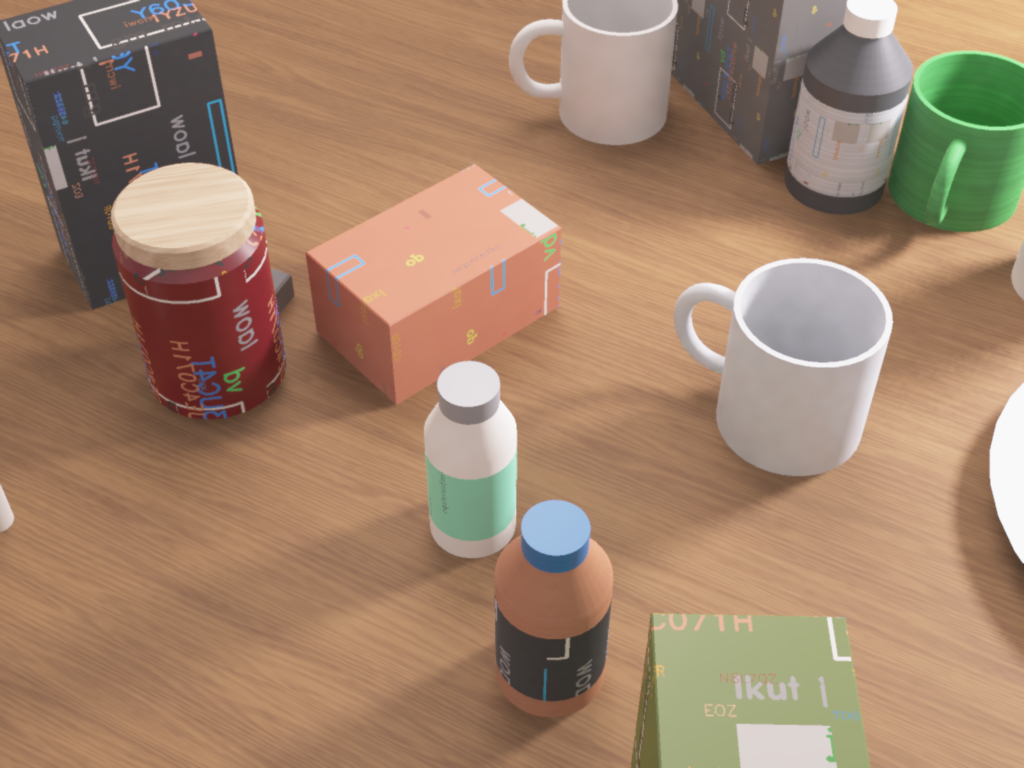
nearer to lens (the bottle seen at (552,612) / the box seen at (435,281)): The bottle
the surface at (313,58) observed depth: 104.9 centimetres
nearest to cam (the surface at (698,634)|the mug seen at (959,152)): The surface at (698,634)
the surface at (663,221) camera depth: 92.0 centimetres
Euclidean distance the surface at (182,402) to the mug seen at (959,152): 49.0 centimetres
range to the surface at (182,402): 78.5 centimetres
